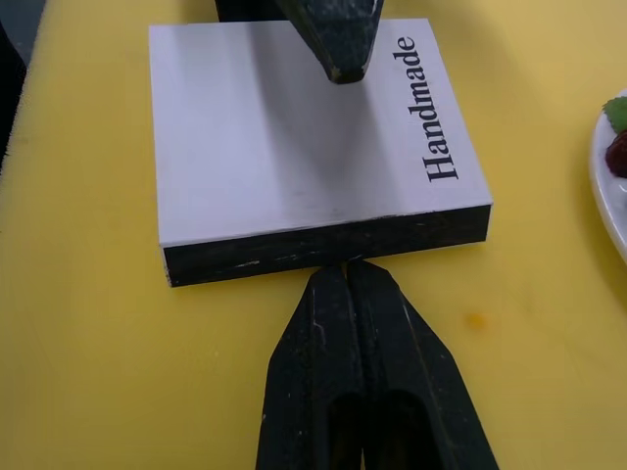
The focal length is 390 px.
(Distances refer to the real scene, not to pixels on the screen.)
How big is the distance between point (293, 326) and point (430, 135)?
66mm

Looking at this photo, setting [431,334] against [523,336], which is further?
[523,336]

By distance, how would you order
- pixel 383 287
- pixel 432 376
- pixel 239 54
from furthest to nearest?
pixel 239 54 → pixel 383 287 → pixel 432 376

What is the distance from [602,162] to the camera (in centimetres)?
11.5

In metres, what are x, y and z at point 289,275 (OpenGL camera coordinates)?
(-0.006, -0.011, -0.103)

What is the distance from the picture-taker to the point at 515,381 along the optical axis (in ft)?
0.326

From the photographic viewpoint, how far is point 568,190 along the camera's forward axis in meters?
0.127

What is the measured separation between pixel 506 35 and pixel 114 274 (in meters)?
0.179

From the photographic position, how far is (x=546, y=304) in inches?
4.32

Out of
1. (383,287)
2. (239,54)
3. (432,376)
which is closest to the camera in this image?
(432,376)

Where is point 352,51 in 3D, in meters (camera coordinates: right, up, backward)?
(0.007, 0.033, -0.070)

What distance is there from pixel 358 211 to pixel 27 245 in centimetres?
8.6

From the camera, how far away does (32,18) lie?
133 mm

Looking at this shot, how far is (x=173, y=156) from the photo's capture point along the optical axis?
9.5 centimetres

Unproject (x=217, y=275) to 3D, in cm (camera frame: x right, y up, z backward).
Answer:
(-2.4, -1.0, -9.5)

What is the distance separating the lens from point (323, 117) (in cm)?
10.4

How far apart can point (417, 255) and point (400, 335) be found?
0.047 m

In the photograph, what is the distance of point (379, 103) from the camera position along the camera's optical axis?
0.109 metres

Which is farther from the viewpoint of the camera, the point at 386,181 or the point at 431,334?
the point at 386,181

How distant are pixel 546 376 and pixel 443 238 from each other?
1.79 inches

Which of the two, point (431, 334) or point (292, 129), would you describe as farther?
point (292, 129)

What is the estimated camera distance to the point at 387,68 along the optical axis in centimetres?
11.4
